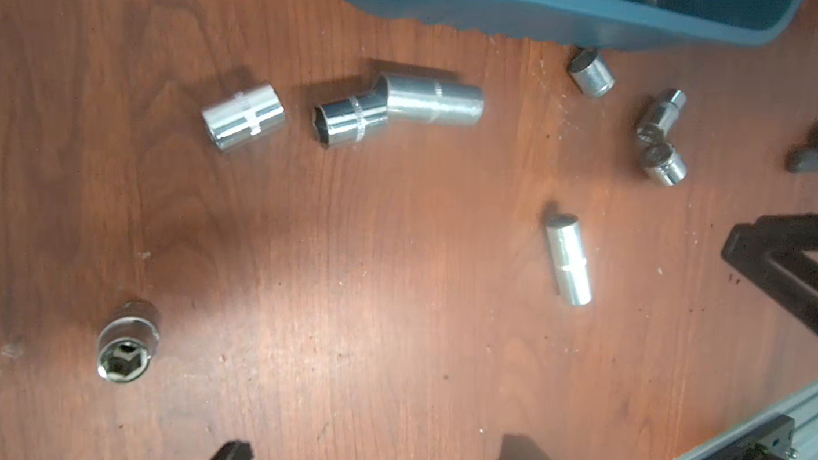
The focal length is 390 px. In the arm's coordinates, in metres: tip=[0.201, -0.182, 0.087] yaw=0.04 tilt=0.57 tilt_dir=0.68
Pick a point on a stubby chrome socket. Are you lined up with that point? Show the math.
Stubby chrome socket: at (131, 334)
Going straight down, the gripper lands at: (296, 328)
Offset right in the image ≈ -0.055 m
Offset up in the image ≈ 0.016 m
Image right, in the arm's axes = (cos(yaw), sin(yaw)) = (cos(0.04), sin(0.04)) = (0.999, 0.040)
Image up, in the arm's axes = (-sin(yaw), cos(yaw)) = (-0.040, 0.999)
Move = offset right × image right + offset up × image up = -0.055 × (0.999, 0.040) + 0.016 × (-0.040, 0.999) = (-0.056, 0.014) m
Goal = tip + move = (0.201, -0.182) + (-0.056, 0.014) = (0.145, -0.168) m
Distance to move = √((-0.056)² + 0.014²) = 0.058 m
Lined up (within 0.02 m)? 0.058 ≥ 0.02, so no
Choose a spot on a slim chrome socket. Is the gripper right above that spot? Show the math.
Slim chrome socket: at (564, 230)
Going straight down, the gripper lands at: (296, 328)
Offset right in the image ≈ 0.145 m
Offset up in the image ≈ 0.030 m
Image right, in the arm's axes = (cos(yaw), sin(yaw)) = (cos(0.04), sin(0.04)) = (0.999, 0.040)
Image up, in the arm's axes = (-sin(yaw), cos(yaw)) = (-0.040, 0.999)
Move = offset right × image right + offset up × image up = 0.145 × (0.999, 0.040) + 0.030 × (-0.040, 0.999) = (0.144, 0.036) m
Goal = tip + move = (0.201, -0.182) + (0.144, 0.036) = (0.345, -0.146) m
Distance to move = √(0.144² + 0.036²) = 0.148 m
Lined up (within 0.02 m)? 0.148 ≥ 0.02, so no
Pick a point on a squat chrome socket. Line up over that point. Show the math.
Squat chrome socket: at (587, 68)
Going straight down, the gripper lands at: (296, 328)
Offset right in the image ≈ 0.156 m
Offset up in the image ≈ 0.111 m
Image right, in the arm's axes = (cos(yaw), sin(yaw)) = (cos(0.04), sin(0.04)) = (0.999, 0.040)
Image up, in the arm's axes = (-sin(yaw), cos(yaw)) = (-0.040, 0.999)
Move = offset right × image right + offset up × image up = 0.156 × (0.999, 0.040) + 0.111 × (-0.040, 0.999) = (0.151, 0.117) m
Goal = tip + move = (0.201, -0.182) + (0.151, 0.117) = (0.352, -0.065) m
Distance to move = √(0.151² + 0.117²) = 0.191 m
Lined up already (within 0.02 m)? 0.191 ≥ 0.02, so no
